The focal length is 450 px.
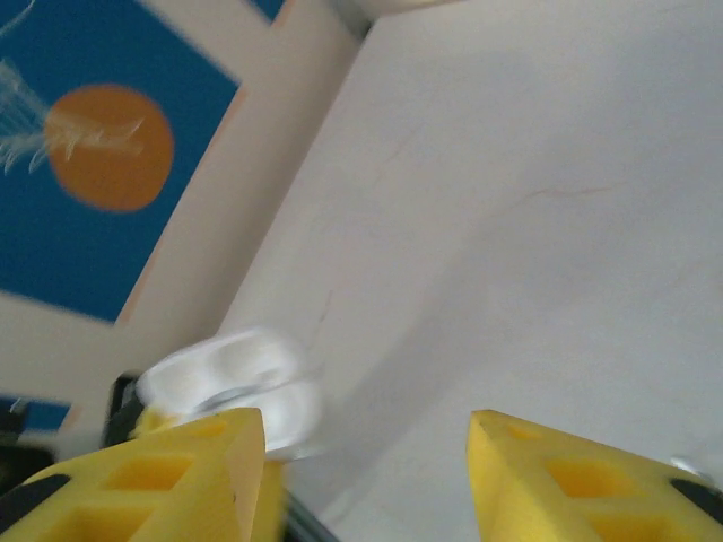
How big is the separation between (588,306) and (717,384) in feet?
0.345

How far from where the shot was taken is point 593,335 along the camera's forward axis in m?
0.378

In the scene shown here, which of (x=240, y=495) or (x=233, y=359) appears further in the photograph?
(x=233, y=359)

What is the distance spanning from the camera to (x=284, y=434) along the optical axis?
0.439 feet

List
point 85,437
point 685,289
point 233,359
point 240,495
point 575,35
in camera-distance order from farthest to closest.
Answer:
point 85,437, point 575,35, point 685,289, point 233,359, point 240,495

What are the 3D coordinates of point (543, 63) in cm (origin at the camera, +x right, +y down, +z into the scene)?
(21.7, -24.4, 51.8)

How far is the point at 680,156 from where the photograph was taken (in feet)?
1.280

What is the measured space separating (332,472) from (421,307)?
20.4cm

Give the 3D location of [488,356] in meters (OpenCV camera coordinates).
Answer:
(0.124, 0.082, 0.426)

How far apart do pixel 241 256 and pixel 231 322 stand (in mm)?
126

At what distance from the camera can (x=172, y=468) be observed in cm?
7.1

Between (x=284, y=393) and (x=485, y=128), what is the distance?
18.99 inches

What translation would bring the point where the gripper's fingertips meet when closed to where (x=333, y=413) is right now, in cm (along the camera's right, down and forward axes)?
(-3.1, 13.0, 41.5)

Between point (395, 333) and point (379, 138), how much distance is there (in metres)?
0.300

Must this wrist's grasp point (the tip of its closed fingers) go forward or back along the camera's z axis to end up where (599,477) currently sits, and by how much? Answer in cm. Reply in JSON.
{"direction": "back", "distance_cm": 2.5}

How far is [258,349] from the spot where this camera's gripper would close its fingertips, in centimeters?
5.6

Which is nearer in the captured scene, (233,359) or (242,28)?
(233,359)

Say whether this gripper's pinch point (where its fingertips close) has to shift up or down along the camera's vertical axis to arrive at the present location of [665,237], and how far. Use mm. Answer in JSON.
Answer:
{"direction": "up", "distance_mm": 62}

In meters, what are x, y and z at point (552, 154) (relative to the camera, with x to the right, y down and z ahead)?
(0.205, -0.124, 0.467)

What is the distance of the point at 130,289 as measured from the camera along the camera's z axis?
643mm

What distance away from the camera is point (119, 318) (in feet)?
2.102

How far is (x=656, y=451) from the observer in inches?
12.74

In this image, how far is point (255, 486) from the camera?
89mm

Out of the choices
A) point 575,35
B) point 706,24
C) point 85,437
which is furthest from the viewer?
point 85,437

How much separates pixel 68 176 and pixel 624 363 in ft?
2.119

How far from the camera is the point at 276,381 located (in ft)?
0.459
